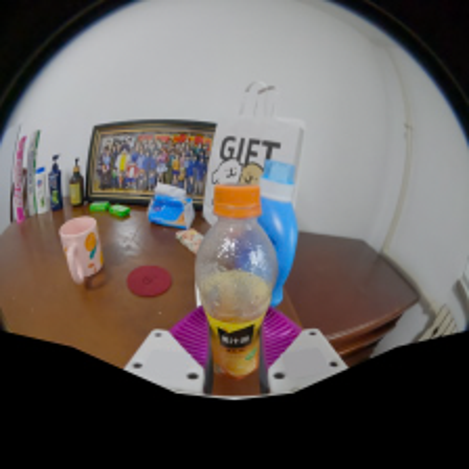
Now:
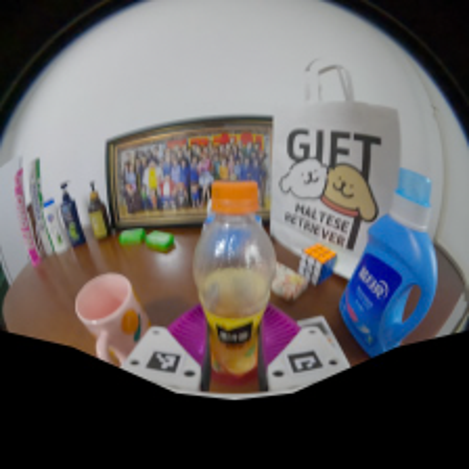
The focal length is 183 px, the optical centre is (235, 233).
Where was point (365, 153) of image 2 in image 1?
[267, 155]
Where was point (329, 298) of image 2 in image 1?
hidden
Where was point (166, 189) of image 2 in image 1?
[131, 172]
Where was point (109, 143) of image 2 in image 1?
[96, 129]
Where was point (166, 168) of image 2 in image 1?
[134, 156]
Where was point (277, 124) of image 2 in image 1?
[218, 130]
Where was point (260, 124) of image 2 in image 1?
[208, 129]
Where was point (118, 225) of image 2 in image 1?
[90, 197]
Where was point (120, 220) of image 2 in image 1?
[92, 194]
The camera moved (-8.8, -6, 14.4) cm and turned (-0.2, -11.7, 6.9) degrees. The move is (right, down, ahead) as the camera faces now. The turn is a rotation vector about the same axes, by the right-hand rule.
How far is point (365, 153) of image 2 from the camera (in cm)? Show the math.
Match in image 1: (267, 155)
Lens distortion: too large to triangulate
Estimated depth ≈ 22.6 cm
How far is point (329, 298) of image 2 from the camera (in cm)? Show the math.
Match in image 1: hidden, so can't triangulate
Estimated depth ≈ 29.0 cm
